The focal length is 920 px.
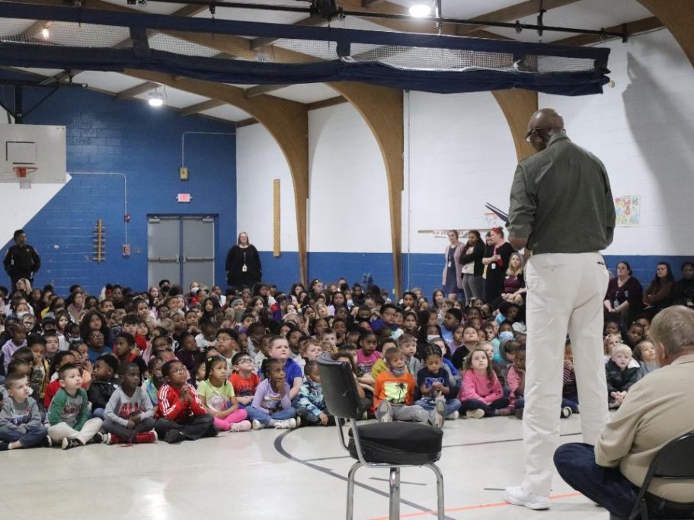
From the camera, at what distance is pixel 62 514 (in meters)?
4.50

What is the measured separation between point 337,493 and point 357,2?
26.8 ft

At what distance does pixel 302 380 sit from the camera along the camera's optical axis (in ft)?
24.3

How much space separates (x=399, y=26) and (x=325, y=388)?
881 cm

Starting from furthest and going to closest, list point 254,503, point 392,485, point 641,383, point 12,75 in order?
point 12,75, point 254,503, point 392,485, point 641,383

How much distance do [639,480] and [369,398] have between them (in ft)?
15.4

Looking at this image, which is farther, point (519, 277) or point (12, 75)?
point (12, 75)

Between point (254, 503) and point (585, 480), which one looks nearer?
point (585, 480)

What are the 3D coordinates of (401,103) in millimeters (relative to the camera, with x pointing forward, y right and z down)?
(15249, 897, -2591)

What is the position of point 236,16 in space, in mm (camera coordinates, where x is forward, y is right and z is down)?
(12666, -1522, -3359)

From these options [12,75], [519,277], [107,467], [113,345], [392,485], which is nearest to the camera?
[392,485]

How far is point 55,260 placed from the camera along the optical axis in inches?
702

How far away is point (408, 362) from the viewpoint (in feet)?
24.8

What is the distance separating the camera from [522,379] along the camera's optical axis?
7697 millimetres

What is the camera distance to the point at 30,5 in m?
7.45

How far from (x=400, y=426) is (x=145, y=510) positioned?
1.61m

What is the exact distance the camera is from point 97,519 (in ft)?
14.4

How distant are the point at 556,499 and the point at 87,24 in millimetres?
5507

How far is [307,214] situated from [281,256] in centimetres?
127

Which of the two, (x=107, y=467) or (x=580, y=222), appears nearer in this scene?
(x=580, y=222)

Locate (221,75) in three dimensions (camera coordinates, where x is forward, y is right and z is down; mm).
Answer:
(8197, -1121, -1644)

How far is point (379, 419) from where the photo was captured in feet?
13.4

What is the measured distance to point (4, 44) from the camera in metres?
7.35
